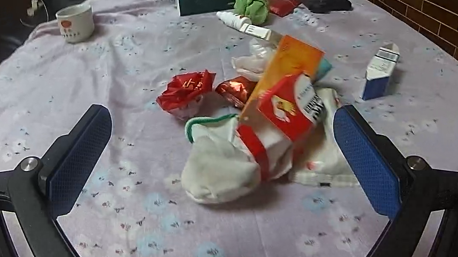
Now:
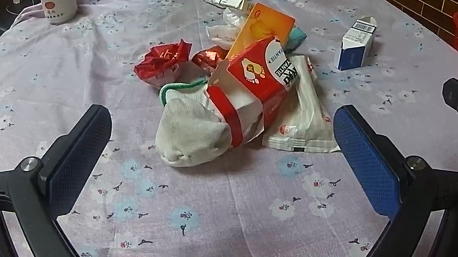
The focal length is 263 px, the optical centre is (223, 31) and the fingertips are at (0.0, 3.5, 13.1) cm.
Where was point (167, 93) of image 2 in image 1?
[193, 128]
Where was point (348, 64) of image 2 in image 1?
[372, 94]
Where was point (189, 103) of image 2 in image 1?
[218, 142]
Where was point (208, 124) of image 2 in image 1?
[238, 164]
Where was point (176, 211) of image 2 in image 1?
[202, 247]
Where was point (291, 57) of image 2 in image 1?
[319, 91]
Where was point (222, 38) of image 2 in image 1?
[248, 70]
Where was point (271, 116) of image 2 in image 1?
[298, 151]
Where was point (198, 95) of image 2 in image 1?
[225, 131]
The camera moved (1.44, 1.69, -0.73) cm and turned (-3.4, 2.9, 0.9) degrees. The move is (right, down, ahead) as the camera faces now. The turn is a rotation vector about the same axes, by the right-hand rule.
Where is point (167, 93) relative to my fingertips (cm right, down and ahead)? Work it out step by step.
In image 1: (193, 128)
Lens distortion: too large to triangulate
Estimated depth ≈ 22.6 cm
Right of the camera ≈ -5.0 cm
Down from the camera ≈ 5.6 cm
From the fingertips = (right, down, depth) - fingertips = (-5.0, 5.6, 22.6) - (0.0, 3.5, 13.1) = (-5.0, 2.1, 9.5) cm
Would the fingertips close on that exact spot? no
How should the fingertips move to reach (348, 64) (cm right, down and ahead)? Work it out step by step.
In image 1: (372, 94)
Lens distortion: too large to triangulate
Estimated depth ≈ 31.2 cm
Right of the camera ≈ 16.2 cm
Down from the camera ≈ 4.3 cm
From the fingertips = (right, down, depth) - fingertips = (16.2, 4.3, 31.2) - (0.0, 3.5, 13.1) = (16.2, 0.8, 18.1) cm
Would the fingertips close on that exact spot? no
